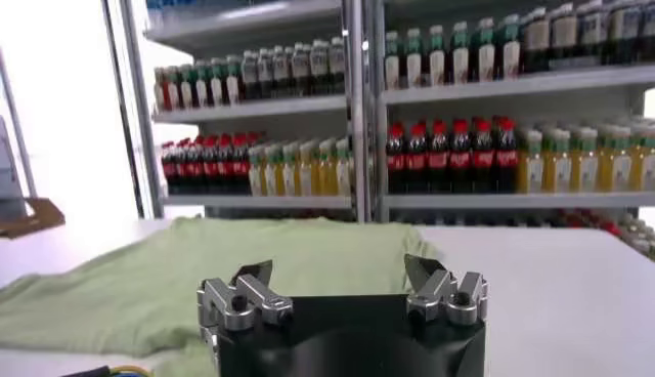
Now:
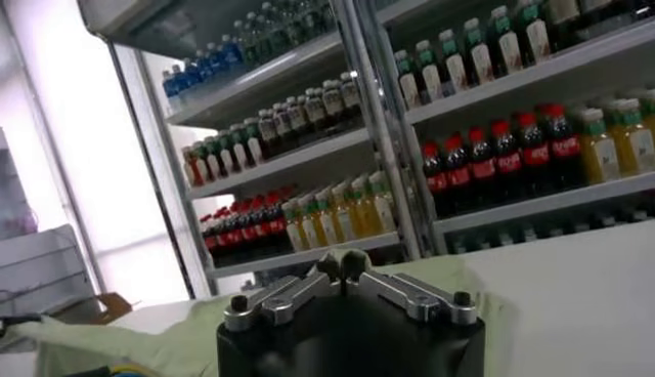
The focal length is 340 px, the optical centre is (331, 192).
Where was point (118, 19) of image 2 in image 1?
out of view
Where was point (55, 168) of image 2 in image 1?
out of view
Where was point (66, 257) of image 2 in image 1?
out of view
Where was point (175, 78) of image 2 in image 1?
out of view
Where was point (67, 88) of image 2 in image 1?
out of view
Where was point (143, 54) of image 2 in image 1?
out of view
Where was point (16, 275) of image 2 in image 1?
out of view
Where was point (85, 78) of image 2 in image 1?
out of view
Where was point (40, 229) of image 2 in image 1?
out of view
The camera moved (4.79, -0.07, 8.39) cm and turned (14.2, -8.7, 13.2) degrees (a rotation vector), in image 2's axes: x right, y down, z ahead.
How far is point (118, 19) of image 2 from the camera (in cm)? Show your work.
Same point in image 1: out of view, so can't triangulate
Estimated depth ≈ 130.0 cm
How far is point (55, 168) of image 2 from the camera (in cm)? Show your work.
Same point in image 1: out of view, so can't triangulate
Estimated depth ≈ 280.9 cm
